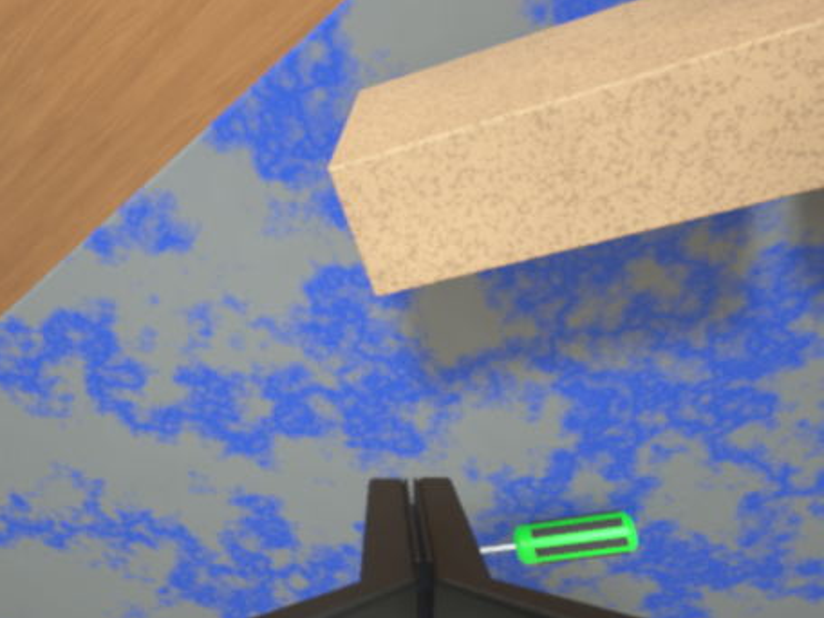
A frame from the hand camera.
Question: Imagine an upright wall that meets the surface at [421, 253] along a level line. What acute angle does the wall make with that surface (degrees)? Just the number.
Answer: 90

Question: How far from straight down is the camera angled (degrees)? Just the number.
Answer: 32

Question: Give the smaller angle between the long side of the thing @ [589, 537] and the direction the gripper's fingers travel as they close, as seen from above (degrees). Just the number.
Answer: 19

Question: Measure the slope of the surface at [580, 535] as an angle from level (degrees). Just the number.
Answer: 54

